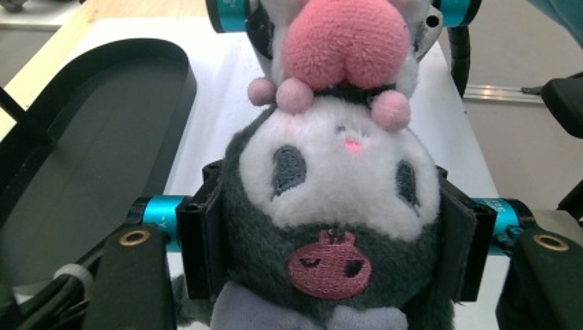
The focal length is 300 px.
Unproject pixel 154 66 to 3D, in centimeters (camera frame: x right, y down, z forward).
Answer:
(-17.6, -12.6, 38.0)

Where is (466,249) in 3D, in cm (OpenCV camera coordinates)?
(3.7, 1.8, 6.2)

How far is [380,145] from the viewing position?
0.060m

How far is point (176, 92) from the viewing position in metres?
0.352

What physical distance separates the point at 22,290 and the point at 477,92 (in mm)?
1451

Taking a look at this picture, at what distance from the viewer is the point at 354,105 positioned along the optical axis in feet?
0.209

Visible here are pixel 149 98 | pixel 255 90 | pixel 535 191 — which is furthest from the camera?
pixel 535 191

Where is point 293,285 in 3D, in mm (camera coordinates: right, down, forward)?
(0, 24, 60)

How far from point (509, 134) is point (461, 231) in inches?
51.08

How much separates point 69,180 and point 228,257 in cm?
29.7

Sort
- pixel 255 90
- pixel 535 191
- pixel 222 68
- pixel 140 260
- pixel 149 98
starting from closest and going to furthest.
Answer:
pixel 140 260, pixel 255 90, pixel 149 98, pixel 222 68, pixel 535 191

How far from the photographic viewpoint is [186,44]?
41.0 centimetres

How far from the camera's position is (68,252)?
244mm

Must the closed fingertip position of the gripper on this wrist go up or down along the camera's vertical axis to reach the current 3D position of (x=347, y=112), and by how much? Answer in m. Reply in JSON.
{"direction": "up", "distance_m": 0.018}

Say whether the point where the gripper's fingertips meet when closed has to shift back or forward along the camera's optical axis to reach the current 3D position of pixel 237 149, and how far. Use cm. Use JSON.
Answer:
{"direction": "back", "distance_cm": 4.5}

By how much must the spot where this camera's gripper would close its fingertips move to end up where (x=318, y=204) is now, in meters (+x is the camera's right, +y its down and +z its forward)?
(-0.005, 0.000, -0.057)

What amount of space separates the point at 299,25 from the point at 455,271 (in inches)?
2.47

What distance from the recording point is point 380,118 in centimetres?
6.2

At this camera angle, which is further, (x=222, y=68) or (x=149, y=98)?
(x=222, y=68)

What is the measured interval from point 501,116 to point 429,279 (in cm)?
134.9

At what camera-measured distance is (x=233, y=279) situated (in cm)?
6.7

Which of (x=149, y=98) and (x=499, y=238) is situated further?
(x=149, y=98)

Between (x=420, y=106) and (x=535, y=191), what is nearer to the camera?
(x=420, y=106)

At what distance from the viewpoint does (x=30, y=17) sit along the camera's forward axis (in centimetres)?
167.6

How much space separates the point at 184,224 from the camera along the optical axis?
63 mm

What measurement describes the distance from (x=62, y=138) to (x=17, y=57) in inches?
69.75

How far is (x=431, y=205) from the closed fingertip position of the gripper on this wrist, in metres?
0.054
